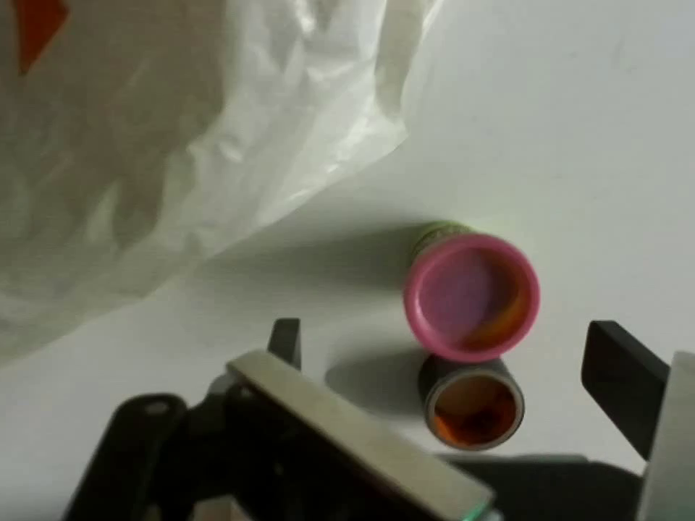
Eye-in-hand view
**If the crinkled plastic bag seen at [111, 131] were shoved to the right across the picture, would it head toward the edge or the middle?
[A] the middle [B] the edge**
A

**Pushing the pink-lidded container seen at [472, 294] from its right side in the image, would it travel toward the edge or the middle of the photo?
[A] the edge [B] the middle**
B

